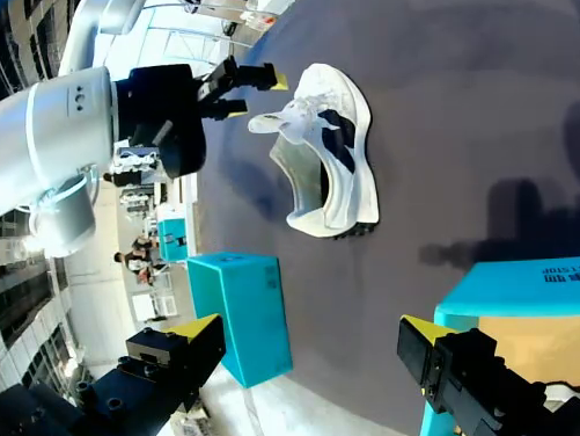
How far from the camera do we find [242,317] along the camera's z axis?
48.4cm

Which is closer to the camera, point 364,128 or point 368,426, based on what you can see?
point 364,128

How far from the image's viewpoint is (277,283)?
1.787 feet

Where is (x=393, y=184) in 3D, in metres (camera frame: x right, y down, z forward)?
(0.140, -0.046, 0.312)

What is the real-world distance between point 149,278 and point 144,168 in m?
3.751

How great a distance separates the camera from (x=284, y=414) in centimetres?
228.7

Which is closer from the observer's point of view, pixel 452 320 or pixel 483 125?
pixel 452 320

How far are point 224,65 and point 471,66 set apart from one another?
28.5 centimetres

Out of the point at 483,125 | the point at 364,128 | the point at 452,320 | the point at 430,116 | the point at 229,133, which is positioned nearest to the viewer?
the point at 452,320

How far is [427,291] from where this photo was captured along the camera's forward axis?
27.2 cm

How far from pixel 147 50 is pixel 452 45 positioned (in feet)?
12.708

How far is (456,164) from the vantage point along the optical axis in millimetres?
235

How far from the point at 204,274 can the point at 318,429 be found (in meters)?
2.211

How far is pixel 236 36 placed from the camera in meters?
2.656

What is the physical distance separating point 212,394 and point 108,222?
5.705m

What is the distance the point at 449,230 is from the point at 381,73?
248mm

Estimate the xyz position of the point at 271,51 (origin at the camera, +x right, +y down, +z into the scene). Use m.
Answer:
(-0.059, -0.444, 0.545)

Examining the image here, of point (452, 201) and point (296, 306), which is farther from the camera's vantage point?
point (296, 306)

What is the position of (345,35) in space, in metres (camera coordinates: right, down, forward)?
(0.092, -0.337, 0.350)

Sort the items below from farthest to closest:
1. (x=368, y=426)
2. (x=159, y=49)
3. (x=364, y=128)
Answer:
(x=159, y=49), (x=368, y=426), (x=364, y=128)

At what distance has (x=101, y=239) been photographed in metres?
5.580

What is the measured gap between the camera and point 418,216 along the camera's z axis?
28.3 cm

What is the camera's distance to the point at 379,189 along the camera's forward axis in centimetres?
33.2
